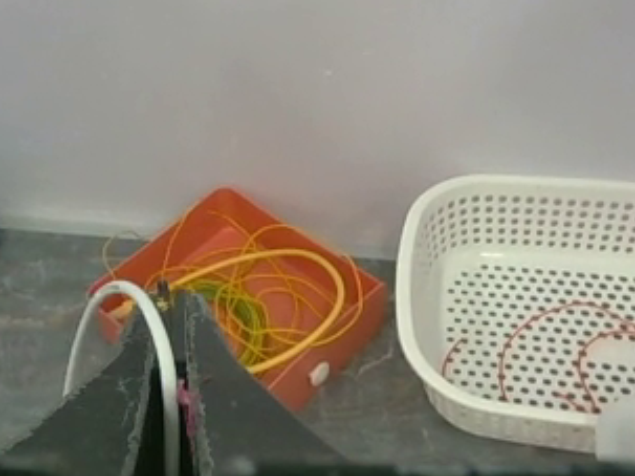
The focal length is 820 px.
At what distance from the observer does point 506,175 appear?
76.5 cm

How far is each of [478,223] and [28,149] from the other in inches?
17.67

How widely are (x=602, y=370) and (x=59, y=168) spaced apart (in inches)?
21.25

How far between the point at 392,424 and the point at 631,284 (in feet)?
0.854

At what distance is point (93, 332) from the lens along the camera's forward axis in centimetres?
76.5

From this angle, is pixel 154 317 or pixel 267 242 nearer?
pixel 154 317

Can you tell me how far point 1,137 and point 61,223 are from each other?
11.5 cm

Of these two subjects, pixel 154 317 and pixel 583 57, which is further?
pixel 583 57

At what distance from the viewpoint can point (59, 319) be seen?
2.537 feet

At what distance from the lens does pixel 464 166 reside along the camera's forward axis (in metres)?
0.765

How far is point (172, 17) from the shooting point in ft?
2.205

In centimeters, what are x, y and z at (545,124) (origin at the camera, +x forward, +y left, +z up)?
(72.1, -18.9, 9.6)

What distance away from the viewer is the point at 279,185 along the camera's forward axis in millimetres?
808

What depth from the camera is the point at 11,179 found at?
844mm

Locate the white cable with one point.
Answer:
(160, 334)

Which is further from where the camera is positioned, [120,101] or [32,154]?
[32,154]

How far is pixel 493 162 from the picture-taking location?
2.484 ft

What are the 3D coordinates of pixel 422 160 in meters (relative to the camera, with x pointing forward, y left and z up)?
(0.766, -0.093, 0.071)
